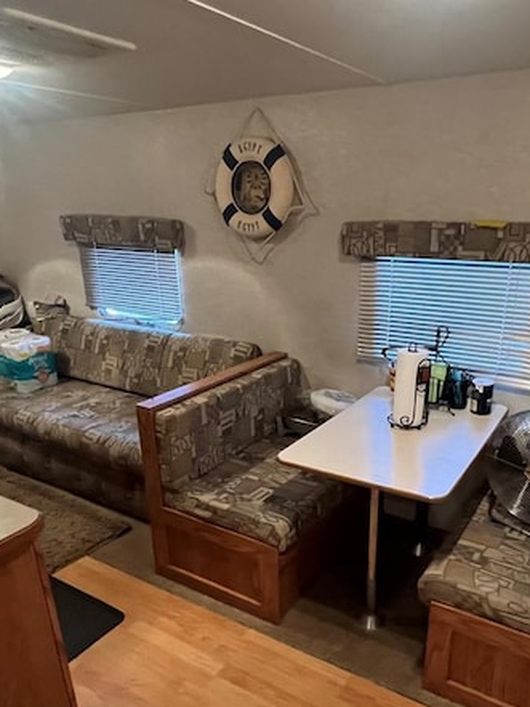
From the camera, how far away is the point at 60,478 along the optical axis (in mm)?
3359

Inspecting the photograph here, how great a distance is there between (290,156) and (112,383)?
184cm

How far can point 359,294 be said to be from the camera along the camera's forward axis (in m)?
2.79

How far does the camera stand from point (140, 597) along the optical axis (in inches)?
93.4

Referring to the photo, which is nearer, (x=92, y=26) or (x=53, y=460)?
(x=92, y=26)

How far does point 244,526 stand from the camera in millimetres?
2144

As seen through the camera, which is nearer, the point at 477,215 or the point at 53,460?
the point at 477,215

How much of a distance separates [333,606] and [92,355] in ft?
7.97

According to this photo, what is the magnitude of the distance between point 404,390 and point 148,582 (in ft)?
4.83

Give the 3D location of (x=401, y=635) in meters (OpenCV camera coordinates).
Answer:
(0.56, 1.16, 2.05)

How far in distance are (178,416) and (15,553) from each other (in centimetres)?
107

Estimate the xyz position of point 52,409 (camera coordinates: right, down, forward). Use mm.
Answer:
(-1267, 375, 3411)

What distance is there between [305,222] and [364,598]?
187 cm

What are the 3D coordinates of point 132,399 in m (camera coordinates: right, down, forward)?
(-0.82, 0.33, 3.53)

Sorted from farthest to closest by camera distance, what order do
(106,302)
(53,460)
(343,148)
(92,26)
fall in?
(106,302)
(53,460)
(343,148)
(92,26)

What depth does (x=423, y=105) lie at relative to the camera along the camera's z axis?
8.14 ft

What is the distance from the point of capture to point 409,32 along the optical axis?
1838mm

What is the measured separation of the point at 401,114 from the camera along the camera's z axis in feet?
8.36

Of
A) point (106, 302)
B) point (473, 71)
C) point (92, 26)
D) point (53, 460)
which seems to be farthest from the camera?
point (106, 302)

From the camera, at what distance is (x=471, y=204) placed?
7.92ft

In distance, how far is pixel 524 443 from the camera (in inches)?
73.2

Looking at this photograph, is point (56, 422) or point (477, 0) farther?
point (56, 422)

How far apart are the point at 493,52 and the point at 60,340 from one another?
317cm
